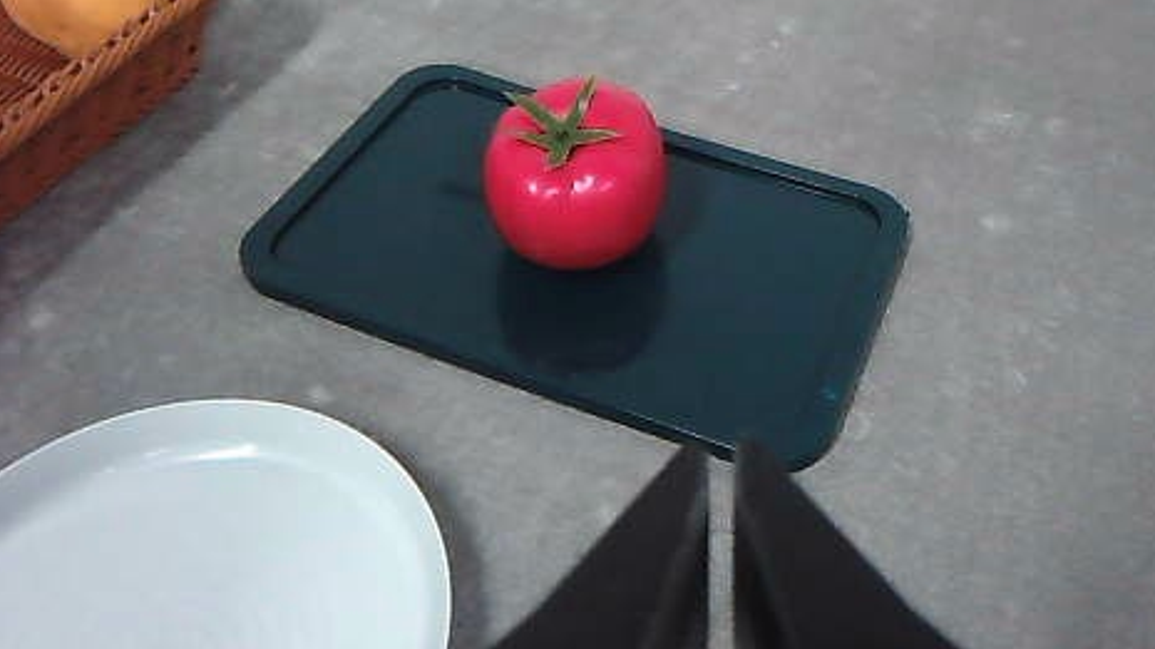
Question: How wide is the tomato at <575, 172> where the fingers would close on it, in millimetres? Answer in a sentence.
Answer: Edge to edge, the tomato at <575, 172> spans 76 mm.

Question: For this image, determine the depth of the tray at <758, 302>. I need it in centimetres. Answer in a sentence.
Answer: Measured from the camera, the tray at <758, 302> is 48.5 cm away.

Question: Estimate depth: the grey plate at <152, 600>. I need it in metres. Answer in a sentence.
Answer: The depth of the grey plate at <152, 600> is 0.377 m.

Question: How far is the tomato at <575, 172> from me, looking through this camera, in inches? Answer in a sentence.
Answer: Looking through the camera, the tomato at <575, 172> is about 17.8 in away.

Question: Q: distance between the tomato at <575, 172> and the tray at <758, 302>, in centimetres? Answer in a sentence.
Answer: The direct distance between the tomato at <575, 172> and the tray at <758, 302> works out to 9.9 cm.

